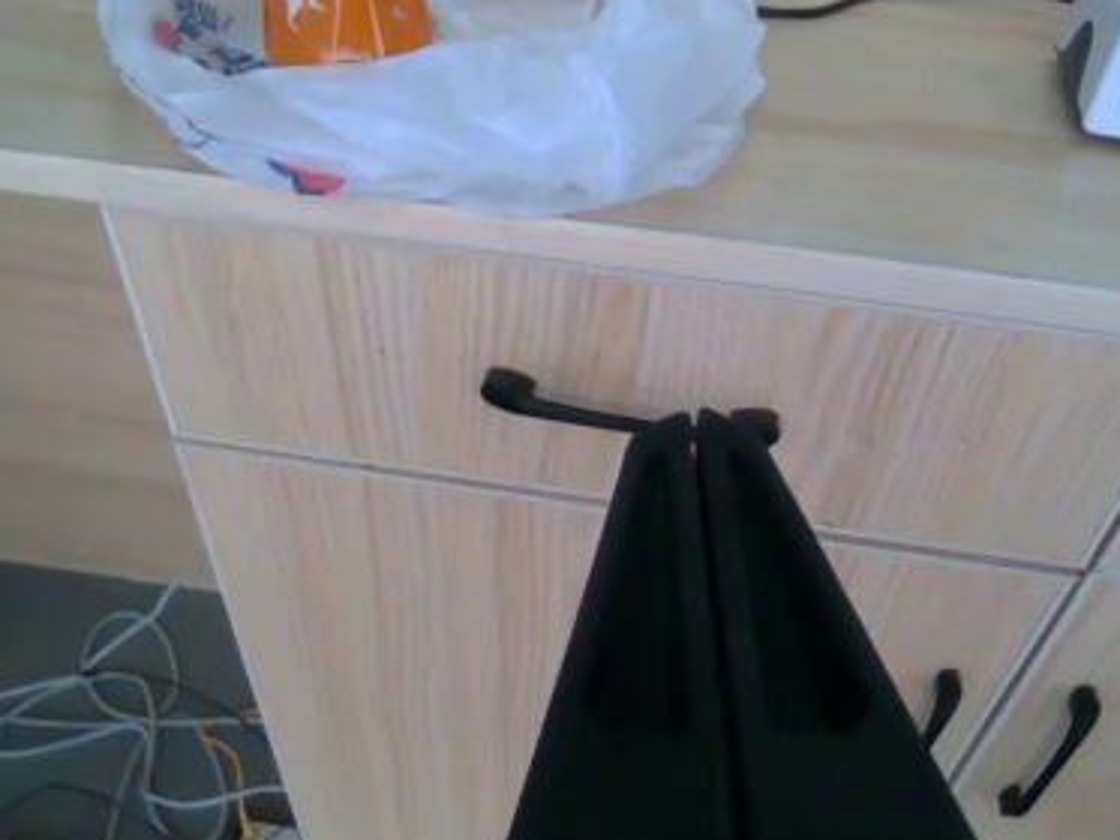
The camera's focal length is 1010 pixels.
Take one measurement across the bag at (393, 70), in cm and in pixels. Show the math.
Real span: about 22.9 cm
Edges: (121, 70), (758, 70)
Apparent span = 758 - 121 = 637 px
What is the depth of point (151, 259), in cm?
42.3
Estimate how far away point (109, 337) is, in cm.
108.9
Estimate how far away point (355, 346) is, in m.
0.442
